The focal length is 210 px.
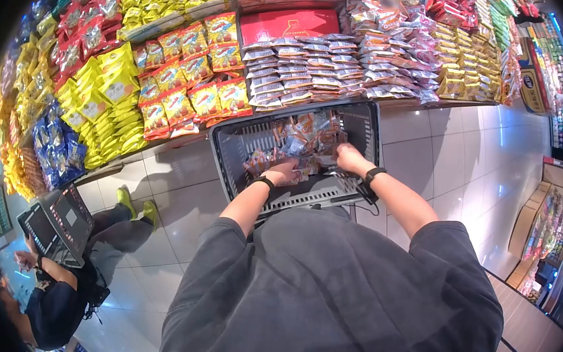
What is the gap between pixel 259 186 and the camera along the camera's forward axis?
51.5cm

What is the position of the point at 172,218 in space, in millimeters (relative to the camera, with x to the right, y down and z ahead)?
(-832, 313, 1382)

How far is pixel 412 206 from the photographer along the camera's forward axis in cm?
35.4

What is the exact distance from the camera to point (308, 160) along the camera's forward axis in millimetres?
773

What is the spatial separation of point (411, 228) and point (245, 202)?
0.367 m

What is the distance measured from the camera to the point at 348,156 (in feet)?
1.861

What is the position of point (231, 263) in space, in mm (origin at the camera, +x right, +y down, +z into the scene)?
(-80, 136, 295)

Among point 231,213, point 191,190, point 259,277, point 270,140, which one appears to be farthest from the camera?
point 191,190

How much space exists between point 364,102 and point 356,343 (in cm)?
56.0

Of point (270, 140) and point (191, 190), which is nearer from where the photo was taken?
point (270, 140)

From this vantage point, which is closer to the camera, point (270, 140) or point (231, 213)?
point (231, 213)

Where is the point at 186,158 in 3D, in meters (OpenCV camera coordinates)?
(-0.652, -0.120, 1.297)

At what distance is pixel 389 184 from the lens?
1.372 feet

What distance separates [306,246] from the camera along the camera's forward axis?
0.335 m

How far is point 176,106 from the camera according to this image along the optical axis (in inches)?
17.42

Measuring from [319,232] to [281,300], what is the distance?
0.168 meters

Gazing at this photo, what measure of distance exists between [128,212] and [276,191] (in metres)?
1.246

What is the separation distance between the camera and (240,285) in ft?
0.886

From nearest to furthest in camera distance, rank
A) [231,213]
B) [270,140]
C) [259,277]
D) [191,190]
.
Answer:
[259,277]
[231,213]
[270,140]
[191,190]

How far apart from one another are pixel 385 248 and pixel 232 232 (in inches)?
10.88

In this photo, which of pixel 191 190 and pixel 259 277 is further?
pixel 191 190

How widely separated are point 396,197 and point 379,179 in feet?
0.262

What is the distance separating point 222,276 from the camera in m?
0.264
